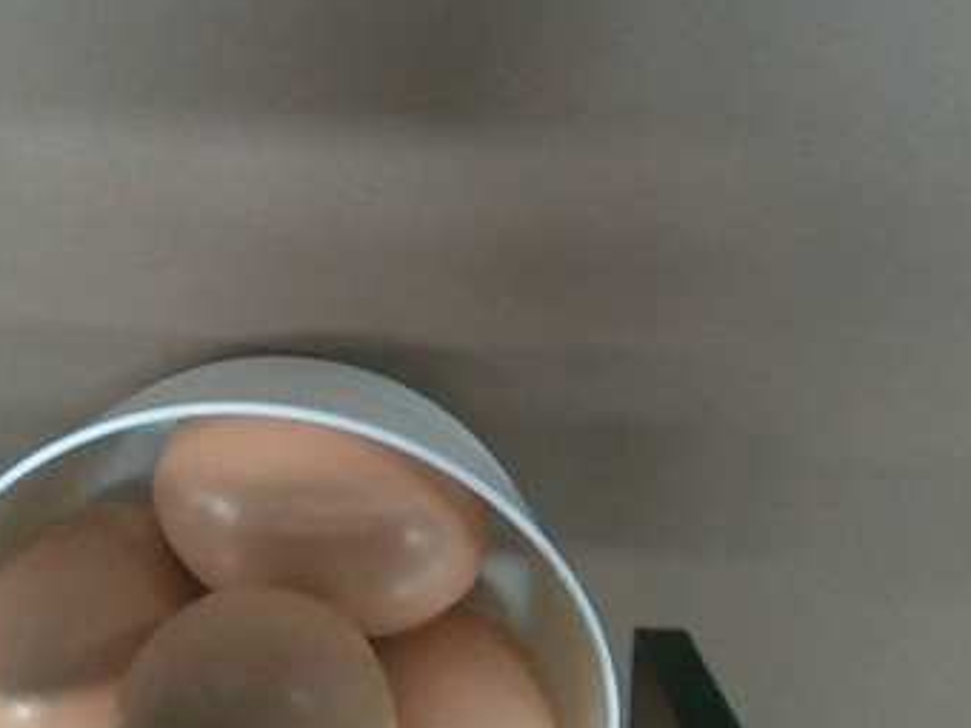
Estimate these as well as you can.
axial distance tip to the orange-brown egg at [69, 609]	2.0 cm.
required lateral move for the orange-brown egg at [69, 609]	Left.
